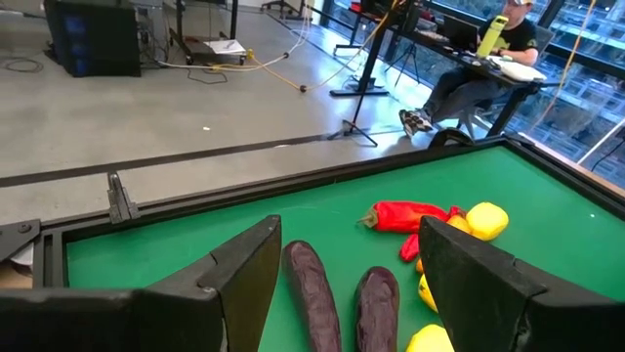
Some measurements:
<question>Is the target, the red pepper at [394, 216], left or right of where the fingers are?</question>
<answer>Right, no doubt.</answer>
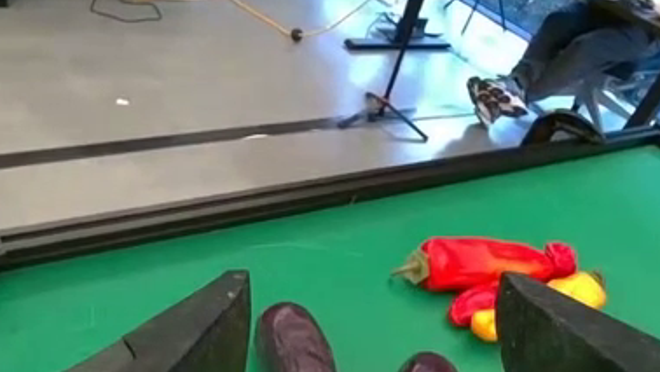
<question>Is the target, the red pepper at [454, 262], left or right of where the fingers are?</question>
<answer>Right, no doubt.</answer>
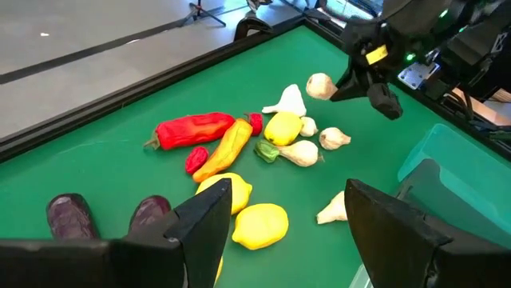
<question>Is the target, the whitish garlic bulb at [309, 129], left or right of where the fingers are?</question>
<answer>Right, no doubt.</answer>
